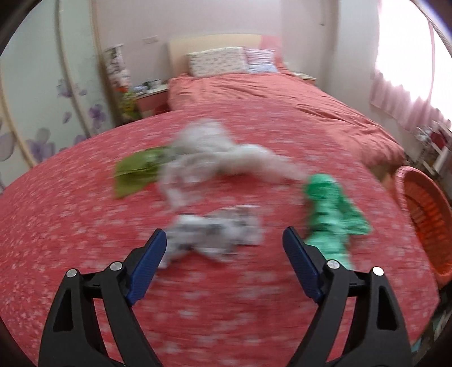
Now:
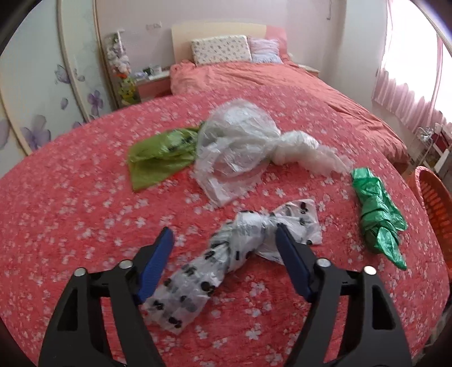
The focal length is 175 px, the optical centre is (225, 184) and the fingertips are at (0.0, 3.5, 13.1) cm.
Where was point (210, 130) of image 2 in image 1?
[174, 149]
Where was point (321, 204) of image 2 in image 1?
[265, 209]
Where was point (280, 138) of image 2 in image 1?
[231, 152]
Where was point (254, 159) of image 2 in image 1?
[208, 172]
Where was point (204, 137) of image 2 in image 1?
[169, 154]
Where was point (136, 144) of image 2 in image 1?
[122, 161]
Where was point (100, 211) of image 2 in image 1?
[91, 214]
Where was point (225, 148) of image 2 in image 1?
[183, 163]
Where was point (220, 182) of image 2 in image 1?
[178, 192]
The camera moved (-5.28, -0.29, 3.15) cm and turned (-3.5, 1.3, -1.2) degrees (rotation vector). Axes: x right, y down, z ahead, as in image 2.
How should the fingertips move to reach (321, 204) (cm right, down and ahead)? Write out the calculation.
Same point in image 1: (265, 209)
Lens distortion: too large to triangulate
Depth by eye: about 14.9 cm
Right of the camera: about 9.1 cm
Down from the camera: about 1.9 cm
From the fingertips = (right, down, depth) - fingertips = (9.1, 1.9, 14.9) - (0.0, 3.5, 13.1) = (9.1, -1.6, 1.8) cm
Between the fingers? no
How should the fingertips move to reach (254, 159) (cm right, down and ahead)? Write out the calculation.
Same point in image 1: (208, 172)
Lens distortion: small
With the camera's turn undone = (208, 172) rotated by (3.5, -1.3, 1.2) degrees = (204, 161)
Shift in x = 204 - 254 = -50 px
Pixels from centre = 204 - 225 = -21 px
Depth = (focal length * move right - pixels from centre * move ahead) / shift = (175 * (-5.28) - (-21) * 3.15) / (-50) = (-924 - (-66.15)) / (-50) = -857.85 / (-50) = 17.2 cm
Right of the camera = (x - centre x) * depth / focal length = (254 - 225) * 17.2 / 175 = 2.9 cm
Down from the camera = (y - centre y) * depth / focal length = (159 - 184) * 17.2 / 175 = -2.5 cm
From the fingertips = (right, down, depth) - fingertips = (2.9, -2.5, 17.2) - (0.0, 3.5, 13.1) = (2.9, -6.0, 4.1) cm
Between the fingers? no
